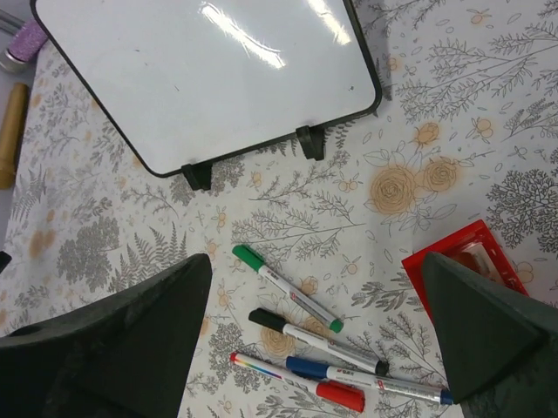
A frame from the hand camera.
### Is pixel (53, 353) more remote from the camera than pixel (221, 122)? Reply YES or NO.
NO

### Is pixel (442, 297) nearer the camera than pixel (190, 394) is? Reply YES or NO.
YES

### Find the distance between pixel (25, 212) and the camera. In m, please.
roughly 0.709 m

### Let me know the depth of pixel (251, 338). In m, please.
roughly 0.374 m

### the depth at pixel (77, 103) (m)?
roughly 0.685 m

